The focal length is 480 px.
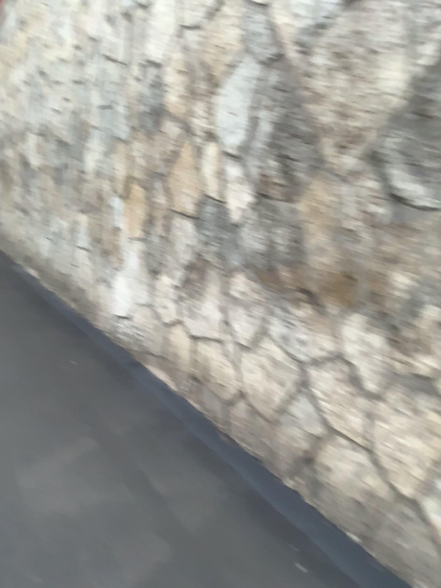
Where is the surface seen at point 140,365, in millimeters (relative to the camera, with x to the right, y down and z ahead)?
(-640, 626, 3904)

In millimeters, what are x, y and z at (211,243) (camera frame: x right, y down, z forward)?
(-48, -259, 2844)

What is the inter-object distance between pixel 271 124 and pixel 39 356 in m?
2.83

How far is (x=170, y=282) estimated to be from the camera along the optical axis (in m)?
3.36

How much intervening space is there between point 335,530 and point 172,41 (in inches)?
112

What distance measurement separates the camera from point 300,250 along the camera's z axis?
217 centimetres

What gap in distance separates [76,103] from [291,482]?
4119 mm

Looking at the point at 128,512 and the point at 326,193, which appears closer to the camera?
the point at 326,193

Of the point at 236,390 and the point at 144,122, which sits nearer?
the point at 236,390

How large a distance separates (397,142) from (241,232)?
3.42 feet

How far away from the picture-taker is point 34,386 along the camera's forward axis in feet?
11.4

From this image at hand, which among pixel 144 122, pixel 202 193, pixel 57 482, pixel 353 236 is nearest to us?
pixel 353 236

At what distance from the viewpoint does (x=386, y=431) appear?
6.08 feet

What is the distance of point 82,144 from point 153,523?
3.76m

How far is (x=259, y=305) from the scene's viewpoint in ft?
8.17

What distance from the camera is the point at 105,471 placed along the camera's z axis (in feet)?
8.20

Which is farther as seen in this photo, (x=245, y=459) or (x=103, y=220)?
(x=103, y=220)

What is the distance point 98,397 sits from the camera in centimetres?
332

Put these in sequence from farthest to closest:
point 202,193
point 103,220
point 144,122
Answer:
point 103,220 > point 144,122 > point 202,193

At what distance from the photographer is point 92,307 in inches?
196

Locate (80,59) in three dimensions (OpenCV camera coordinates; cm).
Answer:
(-131, -214, 456)

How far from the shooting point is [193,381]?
3205 mm

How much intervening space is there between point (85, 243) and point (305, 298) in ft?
11.0
